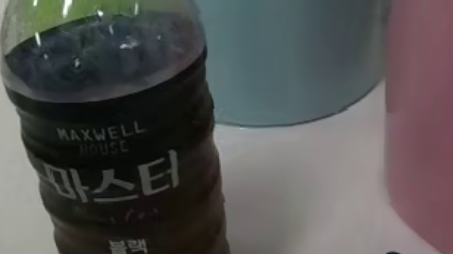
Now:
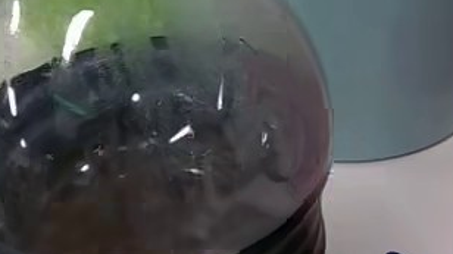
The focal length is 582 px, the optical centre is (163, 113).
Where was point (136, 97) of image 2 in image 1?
[98, 15]
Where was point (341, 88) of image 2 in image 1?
[263, 69]
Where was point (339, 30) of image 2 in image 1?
[255, 25]
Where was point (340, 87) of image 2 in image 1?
[262, 68]
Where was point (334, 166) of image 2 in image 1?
[264, 130]
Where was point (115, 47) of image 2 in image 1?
out of view
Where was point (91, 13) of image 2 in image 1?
out of view
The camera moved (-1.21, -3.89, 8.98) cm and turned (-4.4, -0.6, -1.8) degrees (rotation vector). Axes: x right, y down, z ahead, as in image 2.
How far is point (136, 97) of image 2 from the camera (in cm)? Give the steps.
Match in image 1: (98, 15)
Lens distortion: small
Without the rotation = (98, 15) rotated by (4.4, 0.6, 1.8) degrees = (107, -33)
Parallax in y = -33 − 97 = -130 px
Pixels from centre = -33 − 113 = -146 px
Depth = (focal length × move down − pixels from centre × move ahead) ÷ parallax = (582 × (-3.89) − (-146) × 8.98) ÷ (-130) = (-2263.98 − (-1311.08)) ÷ (-130) = -952.9 ÷ (-130) = 7.3 cm
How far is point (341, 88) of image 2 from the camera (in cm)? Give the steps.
Match in image 1: (263, 69)
Lens distortion: small
Without the rotation = (263, 69) rotated by (4.4, 0.6, 1.8) degrees = (272, 27)
Parallax in x = 272 − 341 = -69 px
Pixels from centre = 272 − 163 = 109 px
Depth = (focal length × move right − pixels from centre × move ahead) ÷ parallax = (582 × (-1.21) − 109 × 8.98) ÷ (-69) = (-704.22 − 978.82) ÷ (-69) = -1683.04 ÷ (-69) = 24.4 cm
